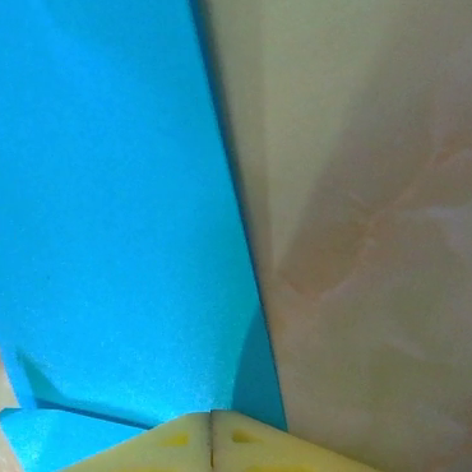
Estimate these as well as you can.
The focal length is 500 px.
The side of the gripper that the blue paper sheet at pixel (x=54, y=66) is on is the left.
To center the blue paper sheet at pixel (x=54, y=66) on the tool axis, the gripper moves 31 millimetres to the left and 62 millimetres up.
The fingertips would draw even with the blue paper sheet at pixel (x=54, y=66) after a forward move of 36 millimetres.
